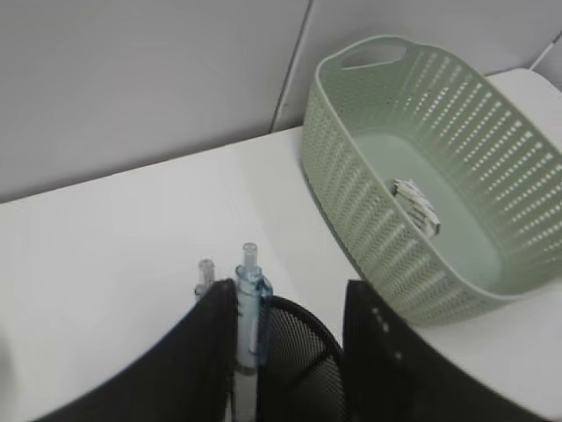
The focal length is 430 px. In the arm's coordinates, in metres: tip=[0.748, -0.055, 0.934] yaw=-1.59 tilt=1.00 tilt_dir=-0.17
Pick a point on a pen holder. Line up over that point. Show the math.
Pen holder: at (299, 370)
Going straight down, the gripper lands at: (221, 408)
Offset right in the image ≈ 0.024 m
Offset up in the image ≈ 0.003 m
Image right, in the arm's axes = (cos(yaw), sin(yaw)) = (cos(-1.59), sin(-1.59)) = (-0.019, -1.000)
Image up, in the arm's axes = (-sin(yaw), cos(yaw)) = (1.000, -0.019)
Move = offset right × image right + offset up × image up = 0.024 × (-0.019, -1.000) + 0.003 × (1.000, -0.019) = (0.003, -0.024) m
Target = tip + move = (0.748, -0.055) + (0.003, -0.024) = (0.751, -0.079) m
Distance to move = √(0.003² + (-0.024)²) = 0.024 m
Lined up already (within 0.02 m)? 0.024 ≥ 0.02, so no
